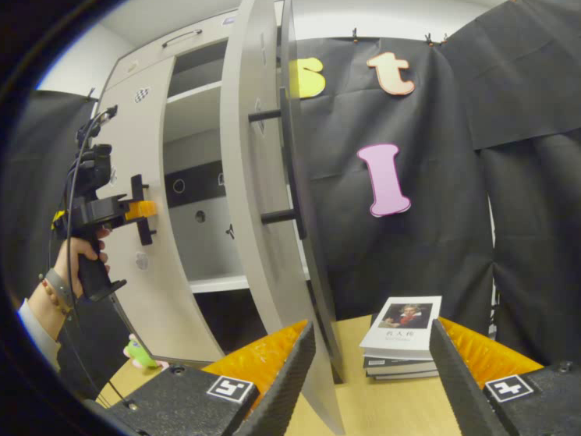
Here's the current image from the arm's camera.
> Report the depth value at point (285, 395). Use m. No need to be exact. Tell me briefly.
Approximately 0.08 m.
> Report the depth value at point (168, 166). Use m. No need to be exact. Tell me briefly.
Approximately 0.74 m.
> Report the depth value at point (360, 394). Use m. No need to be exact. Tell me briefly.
Approximately 0.43 m.
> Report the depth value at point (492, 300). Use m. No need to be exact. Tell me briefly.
Approximately 0.89 m.
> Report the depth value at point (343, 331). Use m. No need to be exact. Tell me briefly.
Approximately 0.77 m.
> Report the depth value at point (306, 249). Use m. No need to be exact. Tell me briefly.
Approximately 0.43 m.
